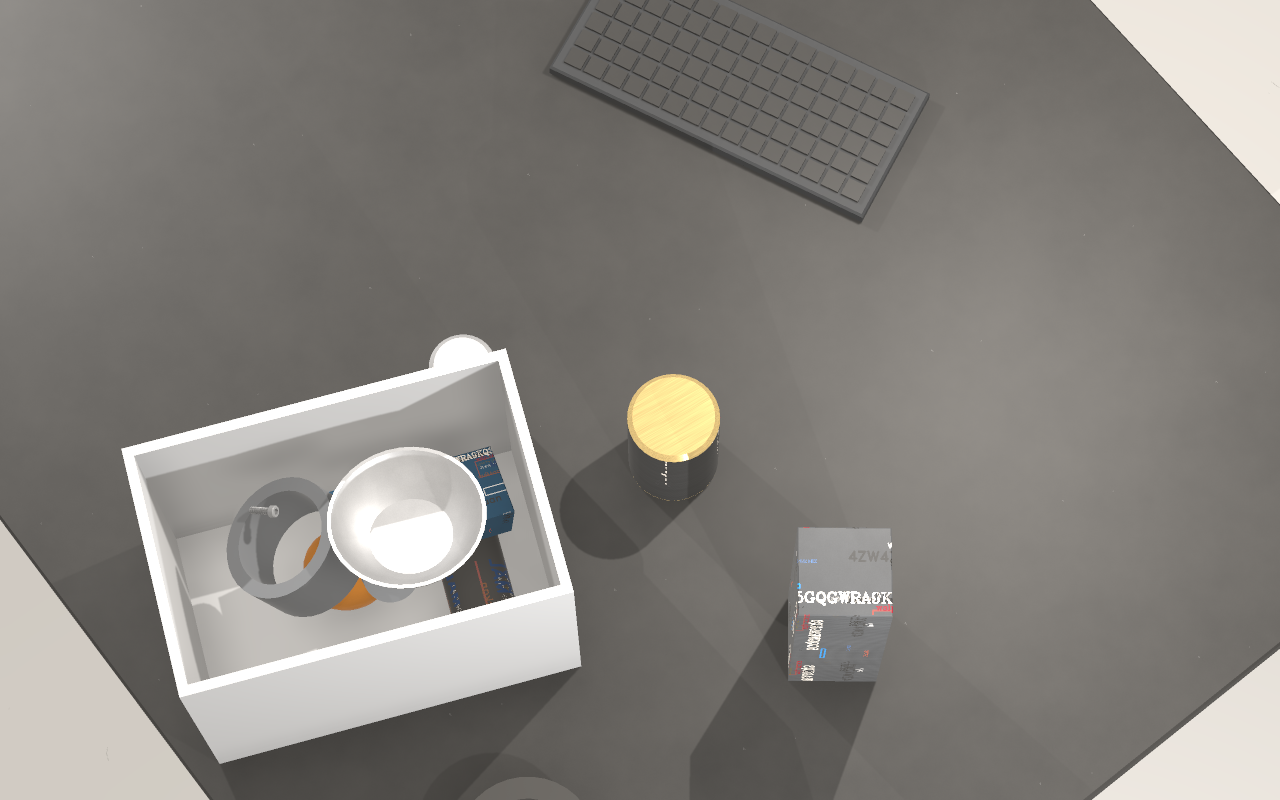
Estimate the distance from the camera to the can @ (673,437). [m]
About 2.47 m.
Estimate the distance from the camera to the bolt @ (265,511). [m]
About 2.41 m.
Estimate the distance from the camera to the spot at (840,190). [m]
About 2.64 m.
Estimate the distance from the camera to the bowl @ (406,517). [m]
About 2.40 m.
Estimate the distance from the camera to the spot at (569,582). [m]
About 2.32 m.
